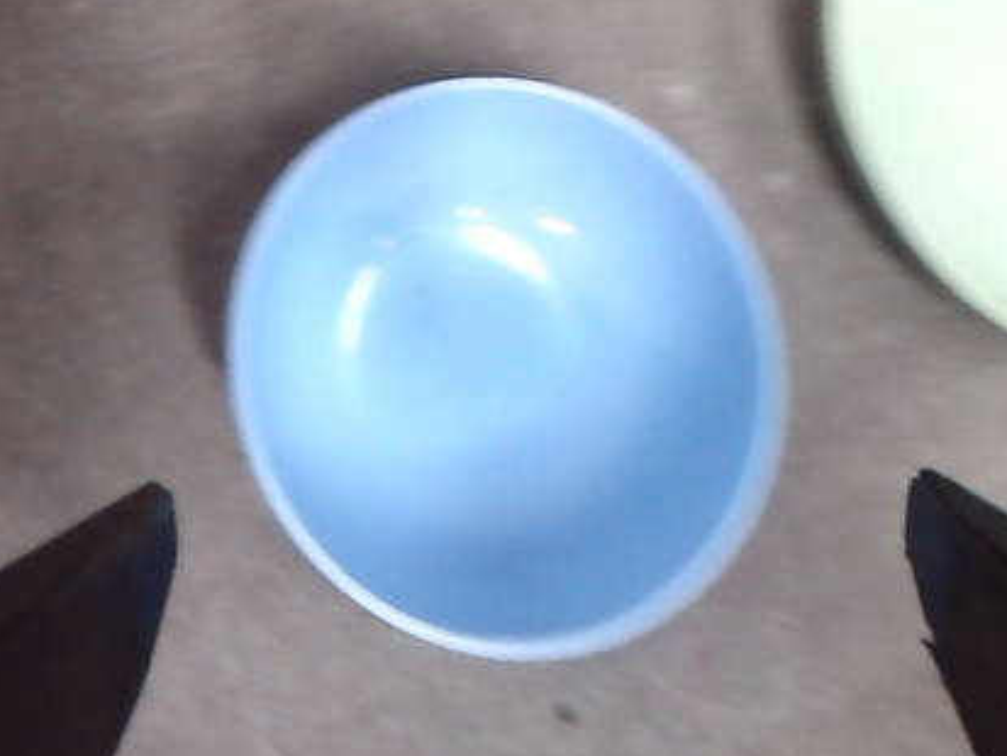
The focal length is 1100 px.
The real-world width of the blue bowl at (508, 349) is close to 13.9cm.
